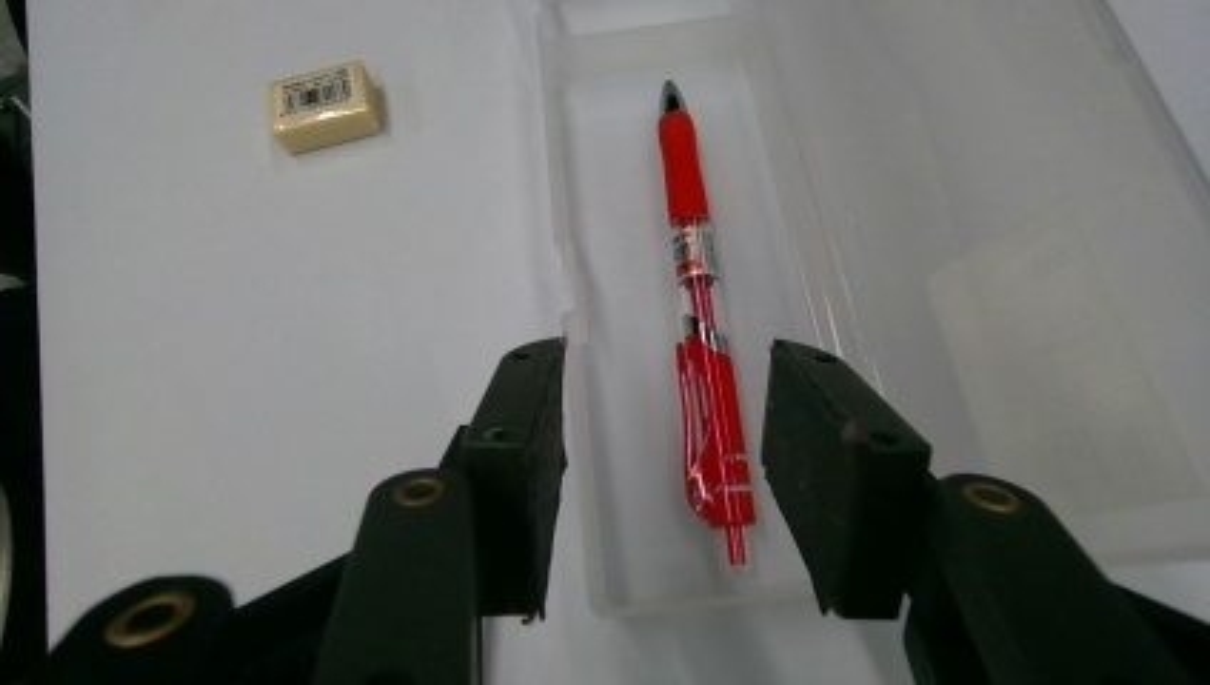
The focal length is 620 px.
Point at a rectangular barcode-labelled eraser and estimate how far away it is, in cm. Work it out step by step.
Position in the image: (326, 112)
Edges: (272, 120), (375, 95)
Size in the image = √((375 − 272)² + (120 − 95)²) = 106 px
Actual size ≈ 3.4 cm
Depth = focal length × actual size ÷ size in the image = 620 × 3.4 ÷ 106 = 19.9 cm
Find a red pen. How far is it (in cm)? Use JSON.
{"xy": [712, 426], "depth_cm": 15.9}
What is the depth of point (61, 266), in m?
0.20
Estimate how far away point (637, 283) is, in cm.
18.5
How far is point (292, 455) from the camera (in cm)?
17.4
